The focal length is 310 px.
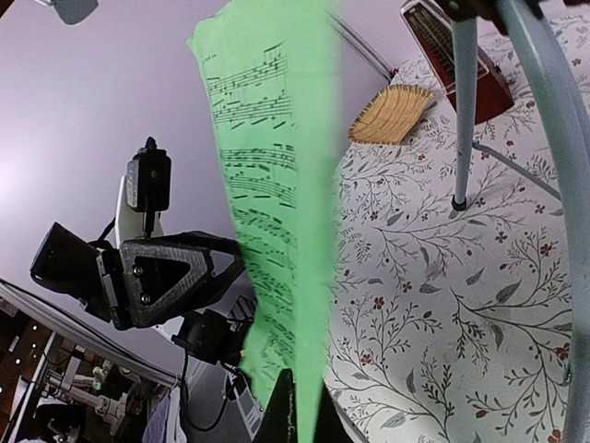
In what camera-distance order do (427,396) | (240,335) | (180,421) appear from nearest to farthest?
1. (427,396)
2. (240,335)
3. (180,421)

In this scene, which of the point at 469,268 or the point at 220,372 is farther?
the point at 220,372

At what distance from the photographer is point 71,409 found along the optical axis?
7.190 ft

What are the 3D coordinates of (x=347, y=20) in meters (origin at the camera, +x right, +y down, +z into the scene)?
(0.135, -0.530, 0.716)

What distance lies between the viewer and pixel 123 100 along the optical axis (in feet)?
1.920

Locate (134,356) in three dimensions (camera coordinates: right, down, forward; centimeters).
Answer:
(-40.9, 34.4, 66.8)

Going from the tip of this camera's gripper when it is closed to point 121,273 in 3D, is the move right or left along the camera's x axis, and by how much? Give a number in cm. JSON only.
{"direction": "left", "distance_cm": 13.1}

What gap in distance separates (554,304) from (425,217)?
222 millimetres

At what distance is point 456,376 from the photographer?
9.91 inches

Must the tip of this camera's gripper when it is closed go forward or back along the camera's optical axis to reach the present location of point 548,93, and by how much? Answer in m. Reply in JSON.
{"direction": "back", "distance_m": 0.022}

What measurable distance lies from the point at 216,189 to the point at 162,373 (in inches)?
19.46

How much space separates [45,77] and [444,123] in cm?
83.0

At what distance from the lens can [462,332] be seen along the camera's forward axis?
0.902 ft

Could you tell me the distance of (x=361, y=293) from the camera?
43.1 cm

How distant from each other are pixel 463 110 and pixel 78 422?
145.14 inches

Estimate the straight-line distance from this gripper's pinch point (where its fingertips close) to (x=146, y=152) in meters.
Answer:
0.224

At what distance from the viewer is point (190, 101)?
2.116ft

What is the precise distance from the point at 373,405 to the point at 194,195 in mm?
560

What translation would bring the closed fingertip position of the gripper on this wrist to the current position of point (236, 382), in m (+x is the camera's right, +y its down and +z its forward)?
(-0.119, 0.267, 0.460)

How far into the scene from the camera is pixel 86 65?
1.750 ft

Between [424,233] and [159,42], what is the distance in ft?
2.198

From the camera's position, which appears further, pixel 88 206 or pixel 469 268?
pixel 88 206

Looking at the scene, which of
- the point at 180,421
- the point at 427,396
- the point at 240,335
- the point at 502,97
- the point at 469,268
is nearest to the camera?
the point at 427,396

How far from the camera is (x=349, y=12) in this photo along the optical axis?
26.70 inches

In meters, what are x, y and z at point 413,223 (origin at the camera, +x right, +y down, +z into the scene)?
(0.165, 0.006, 0.424)

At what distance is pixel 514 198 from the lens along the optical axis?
0.983 ft

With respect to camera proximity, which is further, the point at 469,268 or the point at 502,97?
the point at 502,97
